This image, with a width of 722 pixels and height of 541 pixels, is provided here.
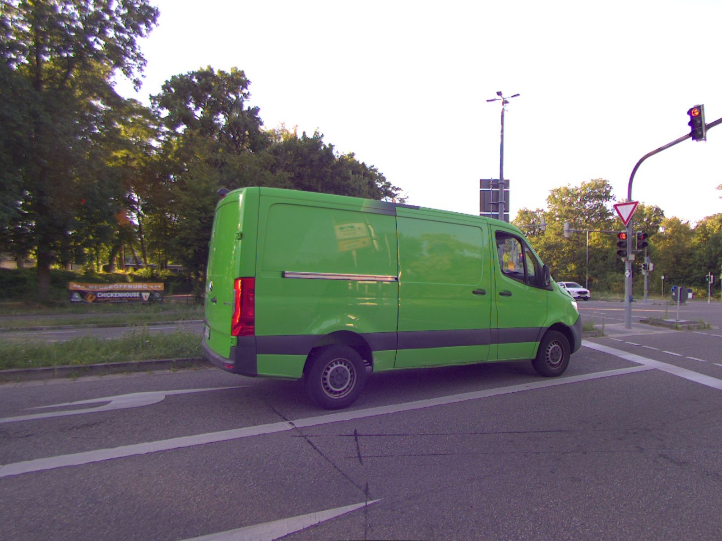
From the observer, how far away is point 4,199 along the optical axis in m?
17.4

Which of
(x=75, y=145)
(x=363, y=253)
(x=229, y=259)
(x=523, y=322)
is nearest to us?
(x=229, y=259)

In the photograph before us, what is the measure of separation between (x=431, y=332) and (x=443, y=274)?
2.40 feet

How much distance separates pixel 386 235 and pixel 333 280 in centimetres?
90

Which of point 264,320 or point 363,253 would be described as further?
point 363,253

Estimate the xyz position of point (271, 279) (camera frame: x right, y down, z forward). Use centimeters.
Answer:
(-92, 9, 462)

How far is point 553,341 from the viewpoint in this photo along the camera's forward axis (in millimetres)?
6773

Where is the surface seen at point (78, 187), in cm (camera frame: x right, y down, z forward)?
(-1352, -384, 2210)

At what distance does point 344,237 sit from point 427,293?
1.30 meters

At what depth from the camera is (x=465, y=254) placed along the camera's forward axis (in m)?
5.86

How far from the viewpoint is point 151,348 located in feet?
23.2

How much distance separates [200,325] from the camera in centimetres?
569

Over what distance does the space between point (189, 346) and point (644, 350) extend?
28.5ft

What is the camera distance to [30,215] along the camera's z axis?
19683 millimetres

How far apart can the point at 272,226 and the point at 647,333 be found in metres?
11.3

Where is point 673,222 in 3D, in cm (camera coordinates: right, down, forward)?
(4483, -662, 6149)

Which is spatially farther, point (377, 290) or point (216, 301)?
point (377, 290)

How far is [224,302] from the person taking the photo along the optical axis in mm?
4567

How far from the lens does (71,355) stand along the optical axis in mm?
6598

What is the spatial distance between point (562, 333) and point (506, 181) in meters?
27.4

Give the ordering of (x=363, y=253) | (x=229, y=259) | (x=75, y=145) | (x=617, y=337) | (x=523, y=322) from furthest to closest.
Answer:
(x=75, y=145) → (x=617, y=337) → (x=523, y=322) → (x=363, y=253) → (x=229, y=259)

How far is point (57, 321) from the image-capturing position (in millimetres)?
14933

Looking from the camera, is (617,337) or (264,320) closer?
(264,320)
